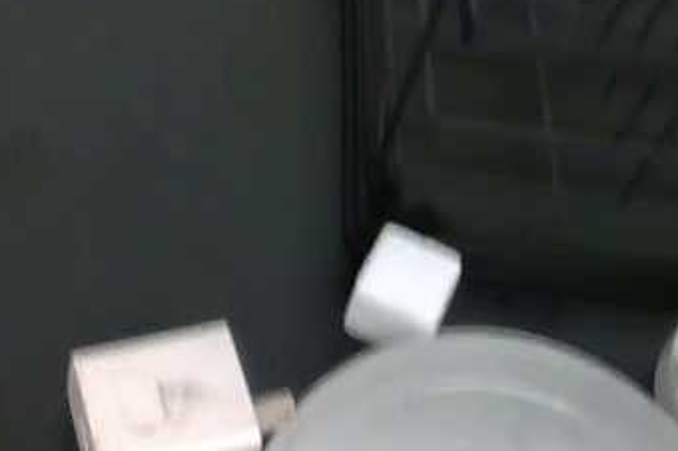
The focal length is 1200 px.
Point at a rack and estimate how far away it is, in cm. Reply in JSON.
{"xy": [623, 88], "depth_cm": 59.3}
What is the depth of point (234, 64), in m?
0.553
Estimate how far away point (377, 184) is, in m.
0.494
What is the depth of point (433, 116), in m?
0.524
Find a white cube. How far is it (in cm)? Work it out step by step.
Location: (405, 282)
Endpoints: (381, 342), (424, 239)
Span in pixels = sqrt((424 - 381)^2 + (342 - 239)^2) = 112 px
True span ≈ 4.3 cm
Depth = focal length * true span / span in pixels = 1200 * 4.3 / 112 = 46.1 cm
